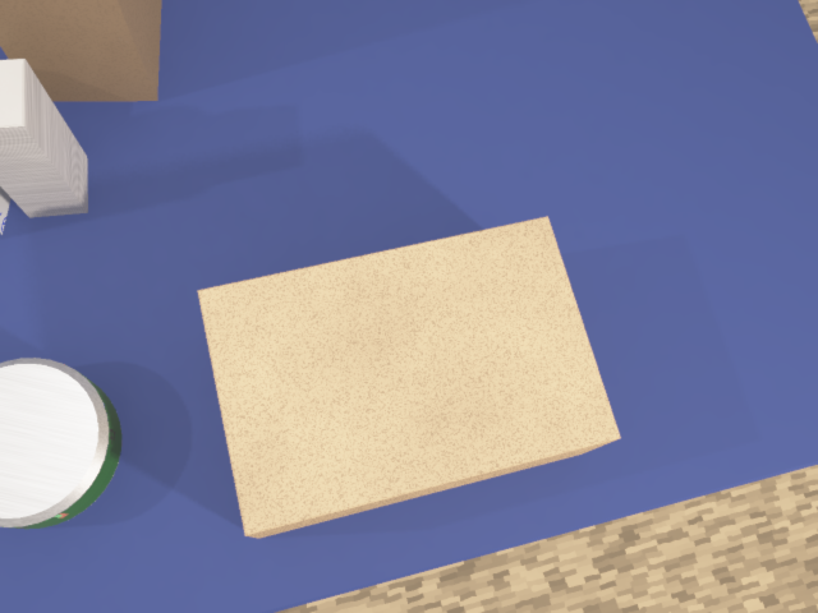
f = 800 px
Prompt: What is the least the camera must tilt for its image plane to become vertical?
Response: ~72 deg.

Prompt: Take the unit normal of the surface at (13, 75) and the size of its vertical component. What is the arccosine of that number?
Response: ~0 deg.

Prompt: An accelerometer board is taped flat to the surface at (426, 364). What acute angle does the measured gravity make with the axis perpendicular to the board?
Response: ~0 deg.

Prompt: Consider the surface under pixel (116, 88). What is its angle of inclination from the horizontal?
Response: ~90 deg.

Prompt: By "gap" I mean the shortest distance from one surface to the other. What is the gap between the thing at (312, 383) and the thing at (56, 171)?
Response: ~10.5 centimetres.

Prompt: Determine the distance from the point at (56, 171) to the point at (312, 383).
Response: ~18.0 centimetres.

